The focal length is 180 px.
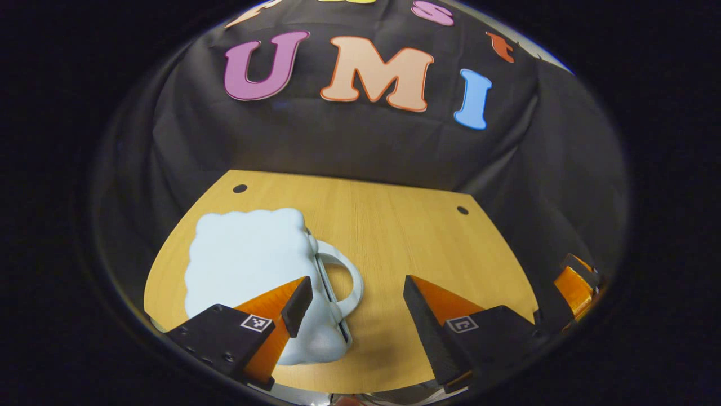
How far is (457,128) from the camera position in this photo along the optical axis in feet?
1.664

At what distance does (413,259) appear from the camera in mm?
421

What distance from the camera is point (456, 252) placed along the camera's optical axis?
0.456 m

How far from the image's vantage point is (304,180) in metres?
0.634

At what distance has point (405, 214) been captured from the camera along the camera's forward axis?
1.851 feet

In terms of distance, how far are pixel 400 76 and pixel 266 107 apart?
42.0 cm

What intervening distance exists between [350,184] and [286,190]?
233 mm

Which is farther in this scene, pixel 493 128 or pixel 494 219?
pixel 494 219

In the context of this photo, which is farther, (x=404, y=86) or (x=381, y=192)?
(x=381, y=192)

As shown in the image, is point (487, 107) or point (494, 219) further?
point (494, 219)

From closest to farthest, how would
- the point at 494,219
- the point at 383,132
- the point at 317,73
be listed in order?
the point at 317,73 < the point at 383,132 < the point at 494,219

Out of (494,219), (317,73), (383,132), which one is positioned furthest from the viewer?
(494,219)

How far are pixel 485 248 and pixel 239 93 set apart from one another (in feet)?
3.237

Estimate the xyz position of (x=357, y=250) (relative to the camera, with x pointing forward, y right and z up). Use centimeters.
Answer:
(42.5, -0.6, -12.2)

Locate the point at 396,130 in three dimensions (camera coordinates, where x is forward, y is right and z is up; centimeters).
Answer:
(51.7, 11.6, 27.0)

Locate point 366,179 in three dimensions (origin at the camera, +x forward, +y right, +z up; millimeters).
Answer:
(653, 23, 111)

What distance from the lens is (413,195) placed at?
0.663m

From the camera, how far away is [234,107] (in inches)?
15.74

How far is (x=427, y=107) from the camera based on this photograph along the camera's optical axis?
46.1cm

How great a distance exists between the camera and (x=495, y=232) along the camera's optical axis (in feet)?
1.822

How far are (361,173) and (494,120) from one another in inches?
23.41

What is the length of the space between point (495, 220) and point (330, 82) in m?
0.961

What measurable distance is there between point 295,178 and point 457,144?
615 mm
